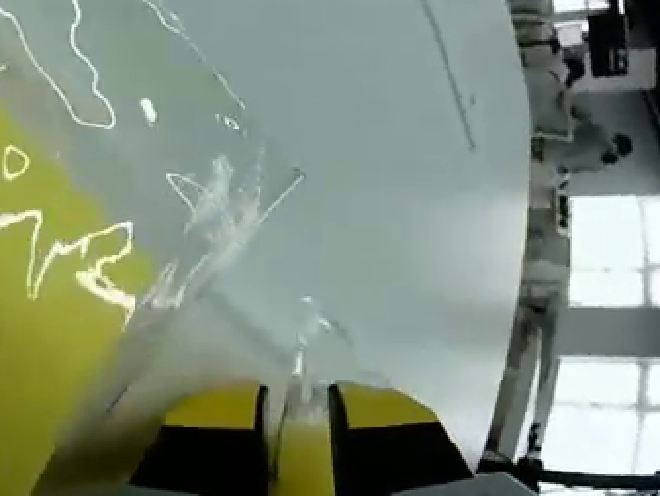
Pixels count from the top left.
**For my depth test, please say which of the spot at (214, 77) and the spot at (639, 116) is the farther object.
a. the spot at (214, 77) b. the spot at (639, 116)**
b

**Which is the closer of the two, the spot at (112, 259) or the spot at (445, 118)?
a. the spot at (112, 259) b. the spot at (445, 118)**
a

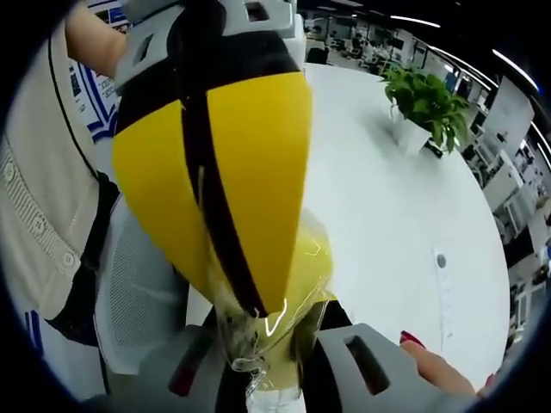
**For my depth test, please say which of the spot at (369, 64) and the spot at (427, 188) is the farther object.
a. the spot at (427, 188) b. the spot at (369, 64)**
b

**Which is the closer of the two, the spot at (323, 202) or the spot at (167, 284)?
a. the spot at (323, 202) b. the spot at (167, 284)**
b

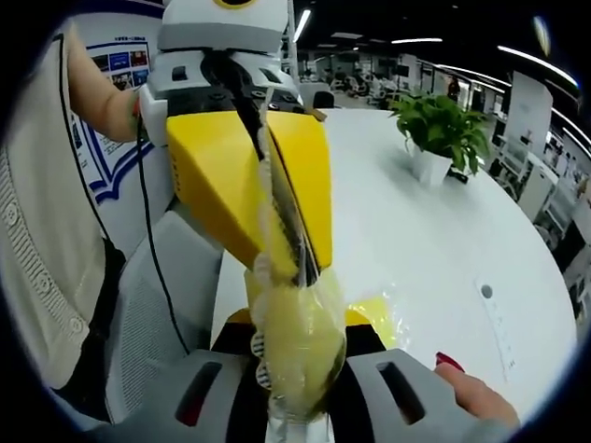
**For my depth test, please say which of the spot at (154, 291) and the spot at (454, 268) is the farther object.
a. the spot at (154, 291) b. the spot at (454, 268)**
b

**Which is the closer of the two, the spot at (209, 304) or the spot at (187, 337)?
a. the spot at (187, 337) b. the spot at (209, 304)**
a

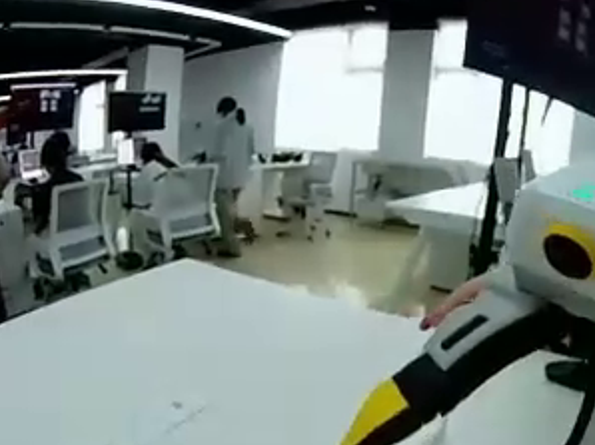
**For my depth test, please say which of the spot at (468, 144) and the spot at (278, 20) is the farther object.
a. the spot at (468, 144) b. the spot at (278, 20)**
b

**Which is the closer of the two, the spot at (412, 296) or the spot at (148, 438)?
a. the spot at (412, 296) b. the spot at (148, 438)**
b

